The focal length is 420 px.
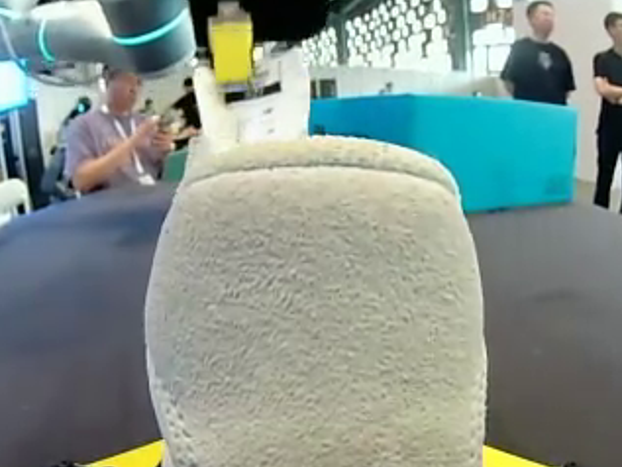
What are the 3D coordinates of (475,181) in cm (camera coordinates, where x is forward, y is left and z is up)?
(45.6, -19.2, 6.5)

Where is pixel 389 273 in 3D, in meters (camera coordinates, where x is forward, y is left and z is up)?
(0.062, -0.012, -0.006)

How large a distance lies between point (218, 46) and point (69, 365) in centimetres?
21.1

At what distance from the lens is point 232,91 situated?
9.76 inches

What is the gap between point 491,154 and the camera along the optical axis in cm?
45.4

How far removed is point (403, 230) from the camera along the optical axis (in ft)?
0.208

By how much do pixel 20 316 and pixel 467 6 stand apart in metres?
6.287

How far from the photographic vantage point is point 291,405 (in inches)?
2.25

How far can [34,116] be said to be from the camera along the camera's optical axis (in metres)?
4.079

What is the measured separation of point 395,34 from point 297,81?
264.60 inches

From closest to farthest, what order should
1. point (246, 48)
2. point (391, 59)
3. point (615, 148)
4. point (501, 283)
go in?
1. point (246, 48)
2. point (501, 283)
3. point (615, 148)
4. point (391, 59)

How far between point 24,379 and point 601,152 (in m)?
3.118

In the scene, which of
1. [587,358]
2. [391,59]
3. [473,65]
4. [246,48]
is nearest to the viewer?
[587,358]

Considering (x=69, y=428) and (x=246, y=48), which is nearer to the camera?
(x=69, y=428)

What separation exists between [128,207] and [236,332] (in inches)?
26.73

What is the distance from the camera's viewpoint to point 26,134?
3947mm

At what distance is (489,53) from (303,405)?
6031 mm

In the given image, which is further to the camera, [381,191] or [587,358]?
[587,358]

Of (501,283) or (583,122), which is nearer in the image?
(501,283)

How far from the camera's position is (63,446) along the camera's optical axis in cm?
14.8

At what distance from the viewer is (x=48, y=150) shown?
14.143 feet

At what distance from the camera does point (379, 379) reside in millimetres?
58

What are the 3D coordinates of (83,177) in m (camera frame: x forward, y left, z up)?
(1.411, 0.870, 0.240)
